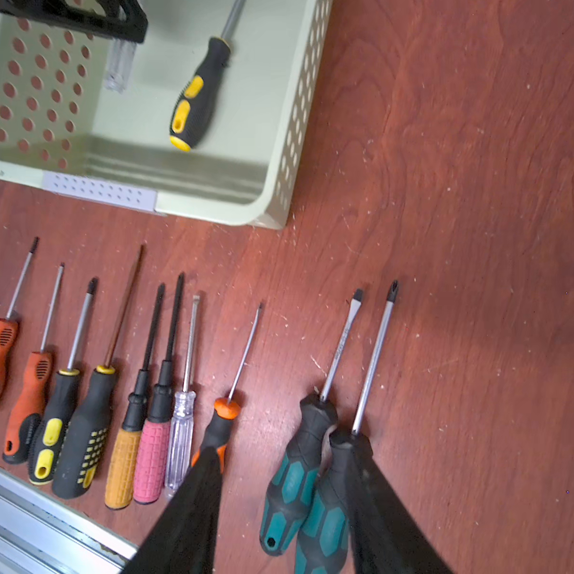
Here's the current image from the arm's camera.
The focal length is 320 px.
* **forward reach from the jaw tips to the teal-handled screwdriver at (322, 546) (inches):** 2.0
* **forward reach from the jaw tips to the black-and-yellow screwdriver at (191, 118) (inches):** 8.2
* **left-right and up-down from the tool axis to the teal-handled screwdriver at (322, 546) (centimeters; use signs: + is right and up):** 1.9, -14.1
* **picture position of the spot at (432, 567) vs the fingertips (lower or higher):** lower
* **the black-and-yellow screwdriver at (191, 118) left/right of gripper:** left
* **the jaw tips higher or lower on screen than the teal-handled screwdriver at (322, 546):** higher
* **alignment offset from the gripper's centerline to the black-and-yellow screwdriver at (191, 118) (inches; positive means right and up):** -3.0, 3.3
